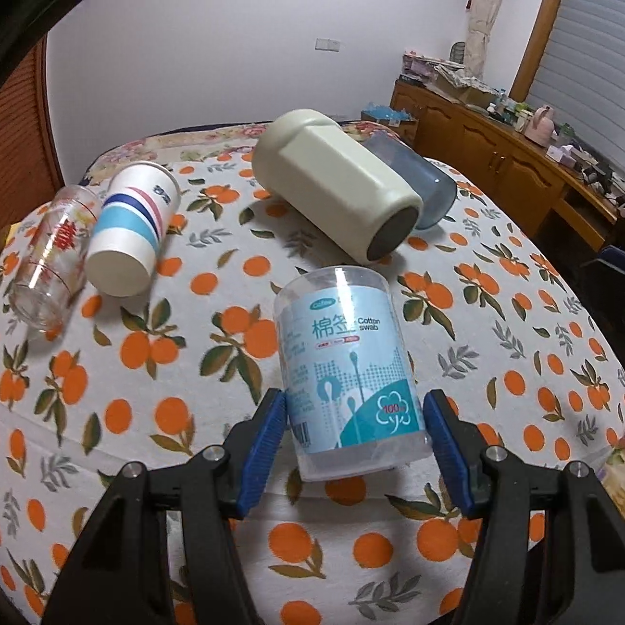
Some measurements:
Please work out how wide the blue label located at (347, 374) is.
=> approximately 4.8 cm
What depth would a depth sensor at the camera report for the blue label located at (347, 374)?
=> approximately 9.8 cm
